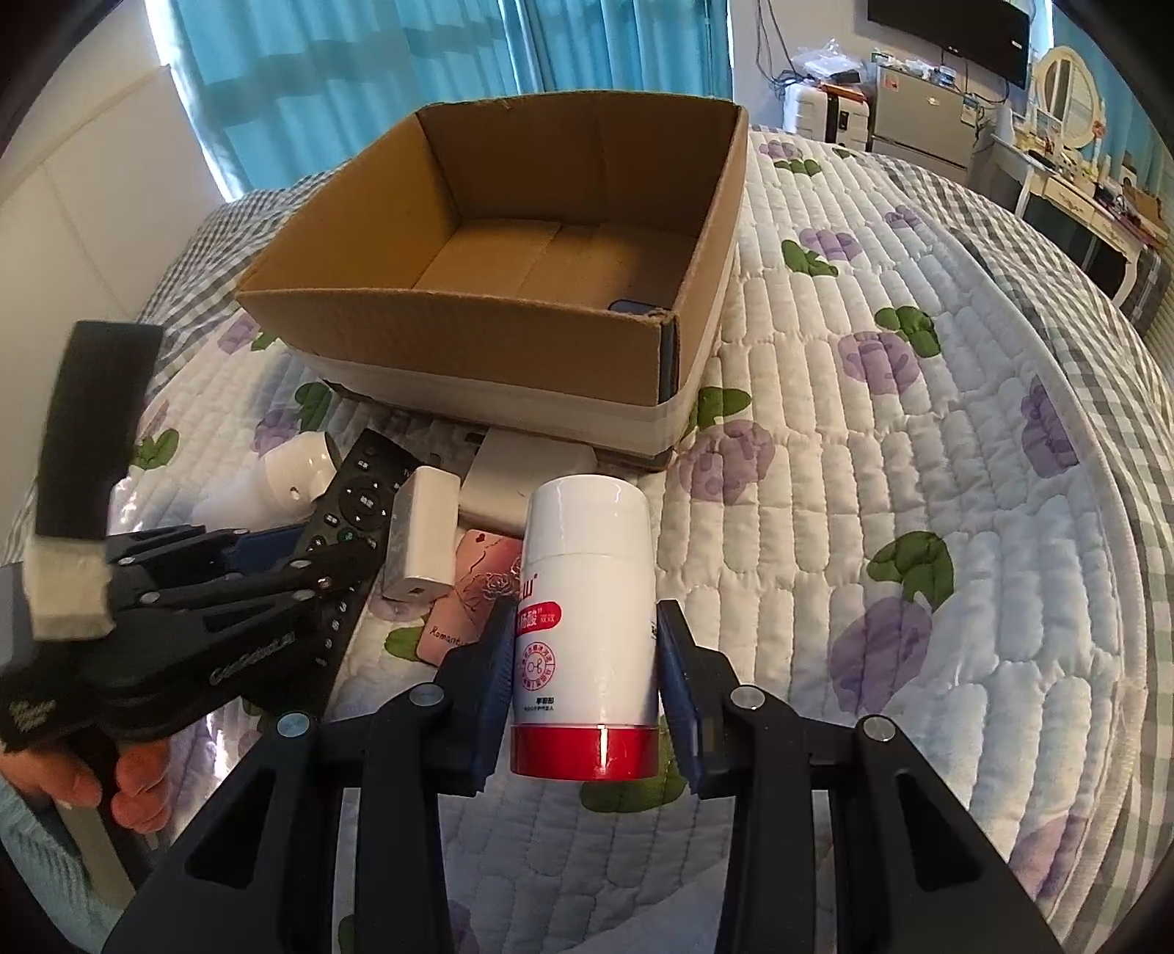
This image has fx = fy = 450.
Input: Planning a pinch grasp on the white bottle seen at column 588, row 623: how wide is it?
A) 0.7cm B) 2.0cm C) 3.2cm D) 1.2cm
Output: C
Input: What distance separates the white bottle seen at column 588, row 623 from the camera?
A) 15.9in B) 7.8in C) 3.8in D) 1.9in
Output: C
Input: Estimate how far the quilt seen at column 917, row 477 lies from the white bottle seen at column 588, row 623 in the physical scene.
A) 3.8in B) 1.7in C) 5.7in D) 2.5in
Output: C
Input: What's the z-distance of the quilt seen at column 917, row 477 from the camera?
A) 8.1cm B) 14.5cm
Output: B
